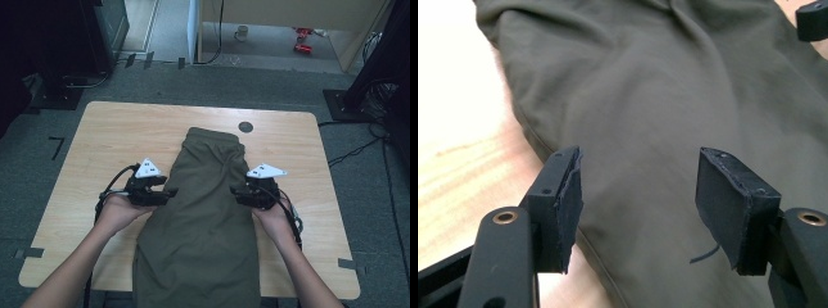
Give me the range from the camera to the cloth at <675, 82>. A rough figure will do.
~8 inches

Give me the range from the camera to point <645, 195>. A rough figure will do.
~5 inches

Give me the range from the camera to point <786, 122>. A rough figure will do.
~8 inches

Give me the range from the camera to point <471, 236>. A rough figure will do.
~6 inches

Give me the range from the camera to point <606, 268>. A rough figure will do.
~5 inches

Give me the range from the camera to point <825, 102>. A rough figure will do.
~9 inches

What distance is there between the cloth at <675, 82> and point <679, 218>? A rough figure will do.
~4 inches

